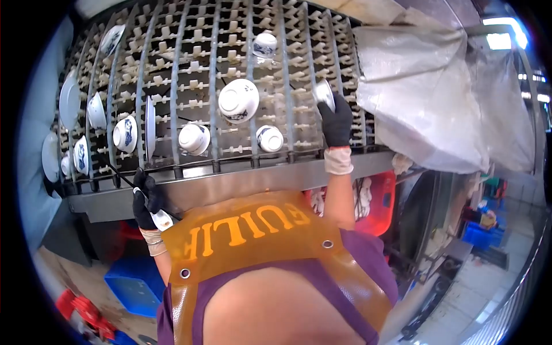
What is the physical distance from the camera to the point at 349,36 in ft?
1.76

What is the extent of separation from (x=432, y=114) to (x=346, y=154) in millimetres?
547

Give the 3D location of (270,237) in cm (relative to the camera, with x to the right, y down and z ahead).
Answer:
(-2.3, 8.6, 21.7)

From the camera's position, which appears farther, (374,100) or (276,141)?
(374,100)

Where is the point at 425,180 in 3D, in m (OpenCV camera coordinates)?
(1.303, 0.086, 1.308)

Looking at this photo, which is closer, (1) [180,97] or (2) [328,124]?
(2) [328,124]

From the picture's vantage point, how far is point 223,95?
0.37m

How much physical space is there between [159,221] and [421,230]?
2001 mm

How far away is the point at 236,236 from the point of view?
21.5 cm

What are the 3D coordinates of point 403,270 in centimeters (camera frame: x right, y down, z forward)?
(134.3, 115.8, 150.0)

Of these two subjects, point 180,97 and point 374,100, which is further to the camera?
point 180,97

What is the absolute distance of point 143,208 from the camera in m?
0.27

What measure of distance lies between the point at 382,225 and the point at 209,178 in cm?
90.3

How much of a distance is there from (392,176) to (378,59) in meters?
0.58

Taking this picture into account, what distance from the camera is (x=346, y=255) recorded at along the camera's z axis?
189 millimetres

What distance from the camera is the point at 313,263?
0.587 feet

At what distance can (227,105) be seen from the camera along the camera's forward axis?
1.238ft

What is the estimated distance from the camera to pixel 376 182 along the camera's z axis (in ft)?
3.10

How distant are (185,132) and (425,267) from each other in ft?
7.49

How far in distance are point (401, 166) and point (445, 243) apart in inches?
71.07

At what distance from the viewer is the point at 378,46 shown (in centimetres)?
52.9

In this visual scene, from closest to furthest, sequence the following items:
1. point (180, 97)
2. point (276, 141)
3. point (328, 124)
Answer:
point (328, 124) < point (276, 141) < point (180, 97)

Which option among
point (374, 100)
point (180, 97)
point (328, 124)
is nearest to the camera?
point (328, 124)
